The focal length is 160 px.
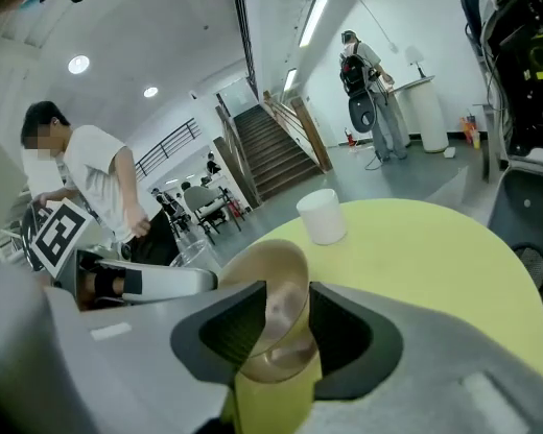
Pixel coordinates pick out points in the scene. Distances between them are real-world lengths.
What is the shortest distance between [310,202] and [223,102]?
7.063 meters

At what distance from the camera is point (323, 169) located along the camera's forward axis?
230.2 cm

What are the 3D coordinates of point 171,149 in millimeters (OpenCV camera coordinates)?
(-4025, -2590, 5479)

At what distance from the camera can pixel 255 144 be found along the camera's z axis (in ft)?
11.988

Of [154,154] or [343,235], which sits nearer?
[343,235]

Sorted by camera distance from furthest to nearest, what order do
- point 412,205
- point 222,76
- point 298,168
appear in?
1. point 222,76
2. point 298,168
3. point 412,205

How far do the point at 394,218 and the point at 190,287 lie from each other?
33.5cm

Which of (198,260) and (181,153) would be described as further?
(181,153)

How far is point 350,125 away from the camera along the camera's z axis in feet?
9.233

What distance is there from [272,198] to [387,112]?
197.9 cm

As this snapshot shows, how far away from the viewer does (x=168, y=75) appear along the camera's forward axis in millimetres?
3729

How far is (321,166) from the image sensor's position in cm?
231.5

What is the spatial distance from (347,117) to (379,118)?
1828 mm

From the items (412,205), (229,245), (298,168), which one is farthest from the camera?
(298,168)

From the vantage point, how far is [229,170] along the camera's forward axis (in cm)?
229.9

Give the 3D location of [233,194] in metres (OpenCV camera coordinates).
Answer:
(-0.615, -0.355, 2.499)

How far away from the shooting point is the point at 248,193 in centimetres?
244.3

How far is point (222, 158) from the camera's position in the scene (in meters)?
2.231

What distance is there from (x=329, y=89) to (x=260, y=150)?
2.112 metres

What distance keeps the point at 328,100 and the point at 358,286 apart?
4.132 m

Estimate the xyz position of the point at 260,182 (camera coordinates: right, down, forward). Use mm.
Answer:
(-209, -645, 2870)

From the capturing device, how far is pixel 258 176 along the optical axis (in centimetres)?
298.3

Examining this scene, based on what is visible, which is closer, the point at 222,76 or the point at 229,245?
the point at 229,245
